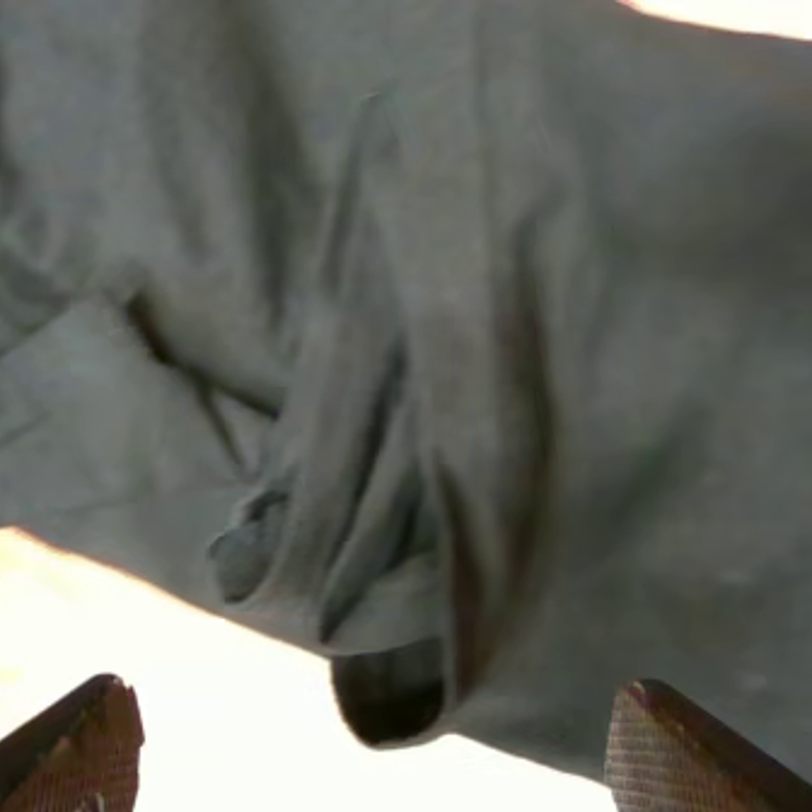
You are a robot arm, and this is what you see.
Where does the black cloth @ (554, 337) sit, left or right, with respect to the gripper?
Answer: Right!
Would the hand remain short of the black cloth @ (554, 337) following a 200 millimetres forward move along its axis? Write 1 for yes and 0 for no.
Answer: 0
